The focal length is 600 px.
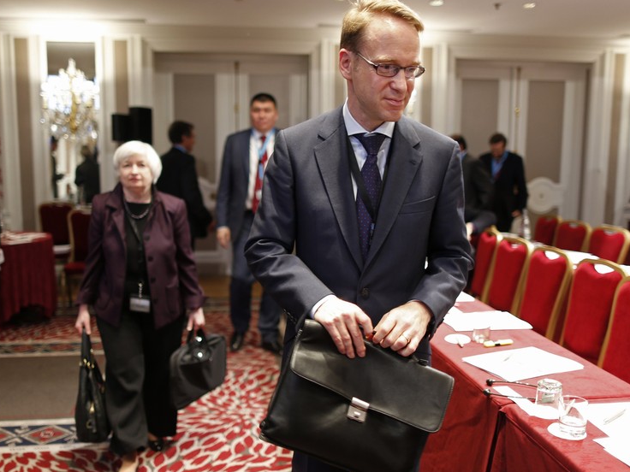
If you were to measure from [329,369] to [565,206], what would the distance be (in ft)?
25.5

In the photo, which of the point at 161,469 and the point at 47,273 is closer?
the point at 161,469

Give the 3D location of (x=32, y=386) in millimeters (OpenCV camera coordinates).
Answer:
(-1832, 973, 3845)

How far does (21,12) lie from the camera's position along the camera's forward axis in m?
6.29

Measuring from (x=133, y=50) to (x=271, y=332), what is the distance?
4078 millimetres

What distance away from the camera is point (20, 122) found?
266 inches

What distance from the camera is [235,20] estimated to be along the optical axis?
21.9ft

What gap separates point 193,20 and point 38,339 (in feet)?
12.6

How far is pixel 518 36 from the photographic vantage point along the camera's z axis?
7.66m

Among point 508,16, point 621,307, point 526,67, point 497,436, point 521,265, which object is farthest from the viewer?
point 526,67

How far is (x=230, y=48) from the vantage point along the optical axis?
709 cm

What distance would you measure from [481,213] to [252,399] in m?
2.70

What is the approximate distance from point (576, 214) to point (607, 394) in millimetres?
7022

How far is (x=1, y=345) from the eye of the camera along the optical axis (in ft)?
15.4

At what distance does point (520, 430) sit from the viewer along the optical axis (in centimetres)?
166

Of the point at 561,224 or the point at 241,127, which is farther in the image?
the point at 241,127

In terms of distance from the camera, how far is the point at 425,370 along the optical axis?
1283mm

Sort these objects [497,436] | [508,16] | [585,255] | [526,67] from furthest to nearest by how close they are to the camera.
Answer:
[526,67], [508,16], [585,255], [497,436]

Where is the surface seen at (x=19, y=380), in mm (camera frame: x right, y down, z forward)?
(-1962, 963, 3935)

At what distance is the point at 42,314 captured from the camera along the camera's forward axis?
5389 millimetres

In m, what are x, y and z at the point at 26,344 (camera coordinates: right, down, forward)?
(-2.29, 0.86, 4.71)

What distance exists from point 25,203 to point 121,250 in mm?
4920

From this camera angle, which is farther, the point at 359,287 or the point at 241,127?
the point at 241,127
